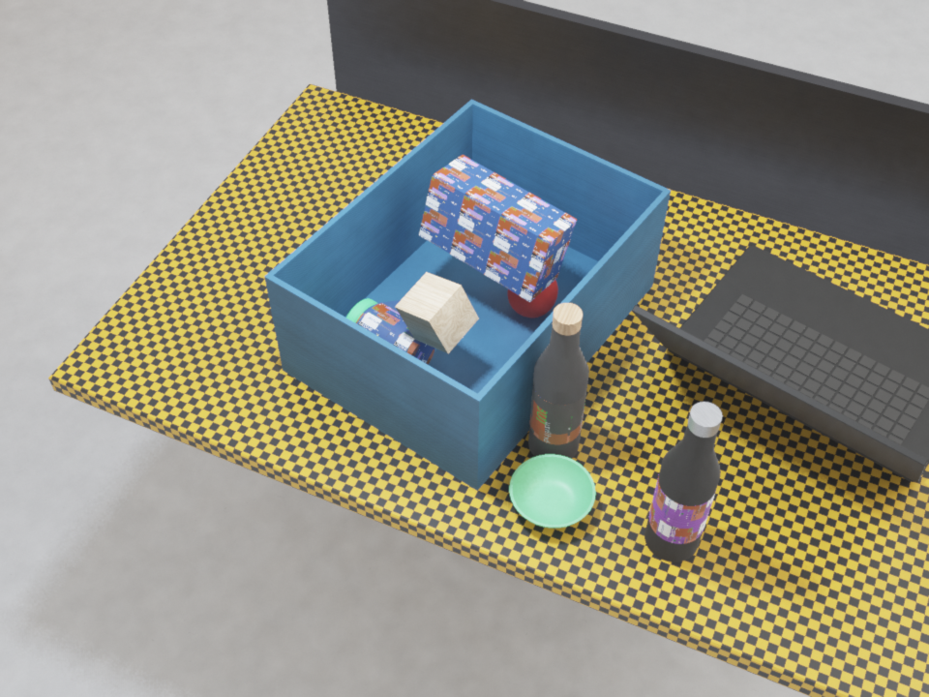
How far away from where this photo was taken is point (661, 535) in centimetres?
119.8

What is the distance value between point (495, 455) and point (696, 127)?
64.6 centimetres

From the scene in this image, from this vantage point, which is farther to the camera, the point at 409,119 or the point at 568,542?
the point at 409,119

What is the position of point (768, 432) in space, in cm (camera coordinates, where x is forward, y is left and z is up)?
(134.0, -36.4, -10.0)

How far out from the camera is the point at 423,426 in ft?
4.152

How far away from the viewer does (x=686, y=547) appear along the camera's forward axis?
3.952 ft

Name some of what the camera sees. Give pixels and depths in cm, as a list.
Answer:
- bowl [552, 491]: 128.1 cm
- box [496, 227]: 132.6 cm

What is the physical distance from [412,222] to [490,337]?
0.629ft

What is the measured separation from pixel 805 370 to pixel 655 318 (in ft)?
0.919

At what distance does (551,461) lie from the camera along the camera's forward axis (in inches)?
50.64

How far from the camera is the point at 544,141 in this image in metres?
1.434

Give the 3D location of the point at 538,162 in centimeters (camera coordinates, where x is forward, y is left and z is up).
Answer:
(146.5, -9.7, 24.4)

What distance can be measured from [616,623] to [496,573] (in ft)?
0.786

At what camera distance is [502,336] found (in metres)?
1.432

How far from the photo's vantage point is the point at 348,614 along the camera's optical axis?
2.050 meters

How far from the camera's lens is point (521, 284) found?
135.0 centimetres

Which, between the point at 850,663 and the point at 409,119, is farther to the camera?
the point at 409,119

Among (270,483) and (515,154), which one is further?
(270,483)
